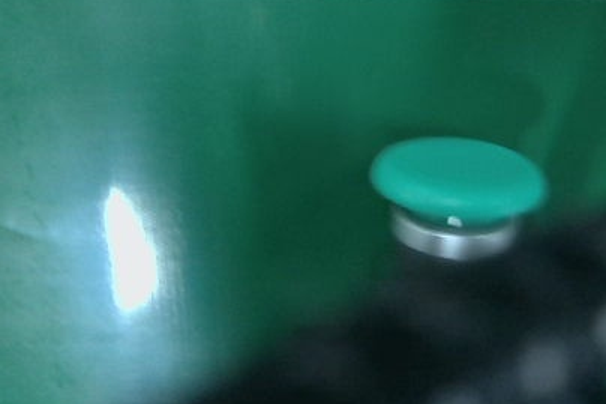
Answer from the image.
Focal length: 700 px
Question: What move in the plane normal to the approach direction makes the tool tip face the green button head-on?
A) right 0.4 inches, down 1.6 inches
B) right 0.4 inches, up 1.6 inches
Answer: B)

